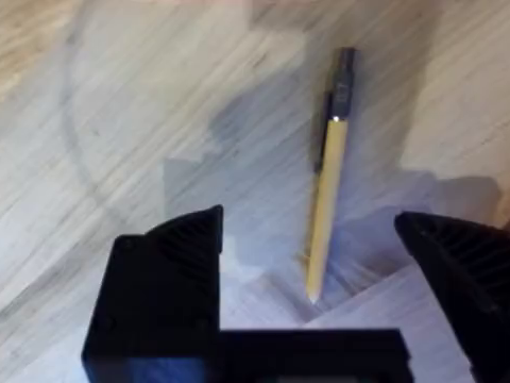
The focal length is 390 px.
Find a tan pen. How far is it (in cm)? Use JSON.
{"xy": [342, 89], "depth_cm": 19.1}
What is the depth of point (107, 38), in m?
0.207
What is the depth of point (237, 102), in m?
0.209
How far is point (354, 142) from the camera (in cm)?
20.7
